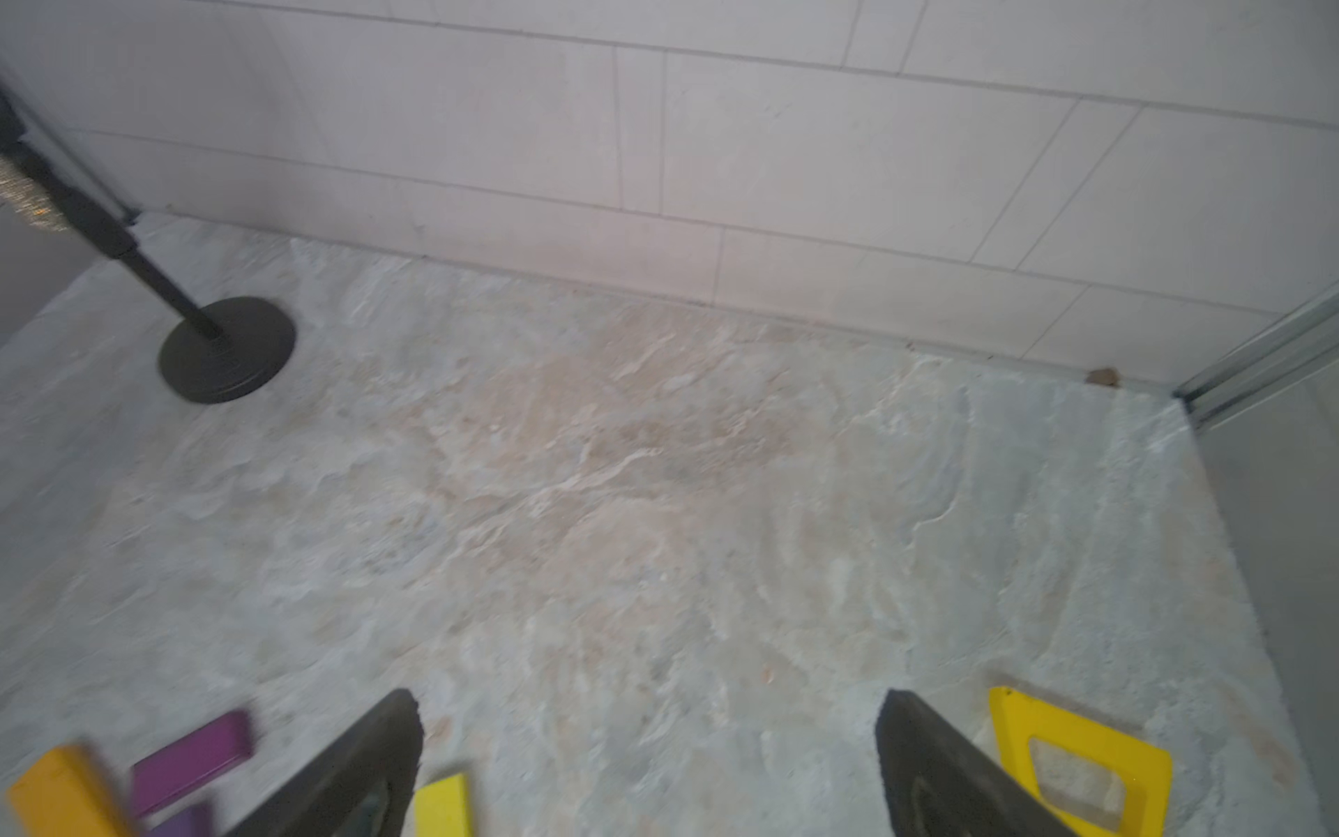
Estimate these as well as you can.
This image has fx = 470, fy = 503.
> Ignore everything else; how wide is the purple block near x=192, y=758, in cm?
3.3 cm
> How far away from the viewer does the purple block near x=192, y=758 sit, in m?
0.293 m
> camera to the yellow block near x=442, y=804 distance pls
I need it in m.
0.281 m
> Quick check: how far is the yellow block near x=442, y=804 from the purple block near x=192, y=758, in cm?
16.4 cm
